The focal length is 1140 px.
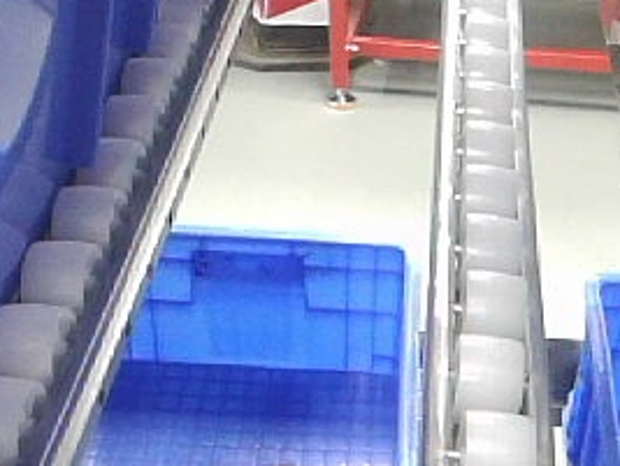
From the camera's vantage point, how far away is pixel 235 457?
1.063 m

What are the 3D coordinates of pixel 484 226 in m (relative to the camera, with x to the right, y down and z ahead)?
(0.069, -0.003, 0.447)

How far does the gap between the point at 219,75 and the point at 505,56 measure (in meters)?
0.143

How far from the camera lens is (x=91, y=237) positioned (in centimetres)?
43.0

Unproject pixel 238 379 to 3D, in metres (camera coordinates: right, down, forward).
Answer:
(-0.071, 0.146, 1.137)

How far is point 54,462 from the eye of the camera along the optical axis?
0.363m

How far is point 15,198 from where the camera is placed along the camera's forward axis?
0.380 metres

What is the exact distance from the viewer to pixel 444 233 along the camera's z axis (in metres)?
0.448

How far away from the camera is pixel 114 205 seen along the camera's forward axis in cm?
44.9

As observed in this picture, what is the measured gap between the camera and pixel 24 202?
1.286ft

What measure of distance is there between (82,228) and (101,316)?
3.6 centimetres

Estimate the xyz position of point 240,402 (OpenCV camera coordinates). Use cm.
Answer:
(-6.8, 16.7, 111.9)

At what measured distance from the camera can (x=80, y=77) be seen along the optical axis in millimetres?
422

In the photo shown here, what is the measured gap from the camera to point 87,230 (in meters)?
0.430

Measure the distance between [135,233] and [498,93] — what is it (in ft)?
0.633
